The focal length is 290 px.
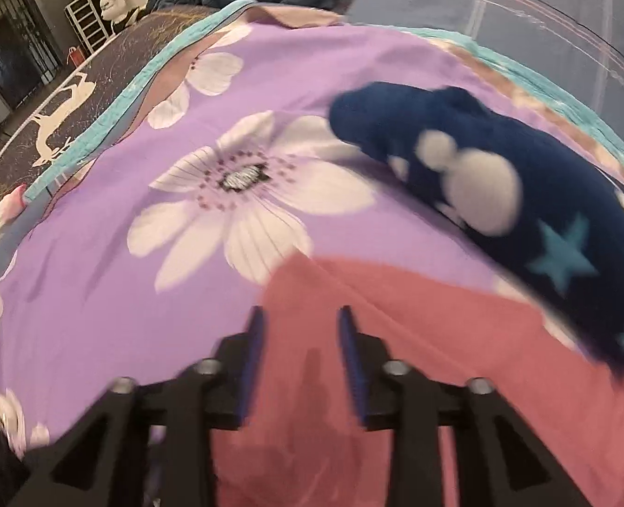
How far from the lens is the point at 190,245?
0.757 feet

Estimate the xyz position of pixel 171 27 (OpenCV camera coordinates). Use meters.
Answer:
(-0.281, -0.455, 0.389)

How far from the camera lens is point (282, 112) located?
30.0cm

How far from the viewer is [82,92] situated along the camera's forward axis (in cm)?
37.3

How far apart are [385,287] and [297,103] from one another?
246 mm

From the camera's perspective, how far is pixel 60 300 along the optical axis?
0.735 feet

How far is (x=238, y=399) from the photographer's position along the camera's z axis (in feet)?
0.216

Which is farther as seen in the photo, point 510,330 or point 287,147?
point 287,147

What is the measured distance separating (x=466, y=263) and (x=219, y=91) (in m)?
0.374

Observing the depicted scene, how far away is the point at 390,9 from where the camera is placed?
1.359ft

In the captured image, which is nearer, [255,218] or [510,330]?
[510,330]

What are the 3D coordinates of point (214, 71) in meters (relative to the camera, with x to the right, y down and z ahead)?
(-0.141, -0.265, 0.339)

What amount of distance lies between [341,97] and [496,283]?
0.674ft

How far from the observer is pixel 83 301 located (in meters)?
0.224

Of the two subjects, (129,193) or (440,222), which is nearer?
(440,222)

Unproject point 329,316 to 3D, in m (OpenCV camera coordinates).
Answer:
(0.011, 0.038, 0.171)

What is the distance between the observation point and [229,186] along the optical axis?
0.265 metres

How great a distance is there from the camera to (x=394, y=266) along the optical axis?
18.5 cm

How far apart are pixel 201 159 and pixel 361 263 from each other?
205 mm

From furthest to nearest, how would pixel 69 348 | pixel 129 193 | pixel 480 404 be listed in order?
pixel 129 193
pixel 69 348
pixel 480 404

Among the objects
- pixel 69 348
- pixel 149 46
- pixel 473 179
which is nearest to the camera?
pixel 473 179

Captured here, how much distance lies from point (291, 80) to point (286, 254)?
253 mm

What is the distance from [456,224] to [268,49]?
34.8cm
